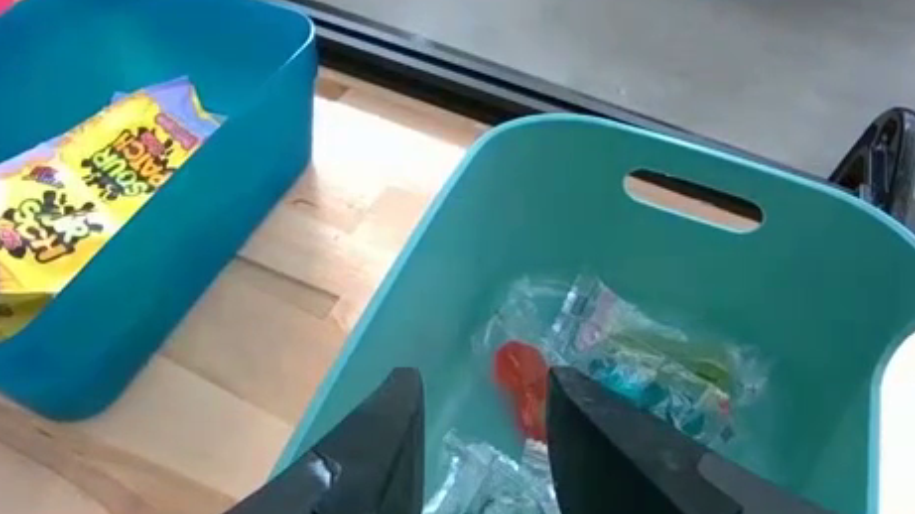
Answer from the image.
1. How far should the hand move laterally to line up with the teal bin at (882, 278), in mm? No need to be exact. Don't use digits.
Right by one hundred twenty-six millimetres.
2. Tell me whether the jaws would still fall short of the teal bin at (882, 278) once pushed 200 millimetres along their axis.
No.
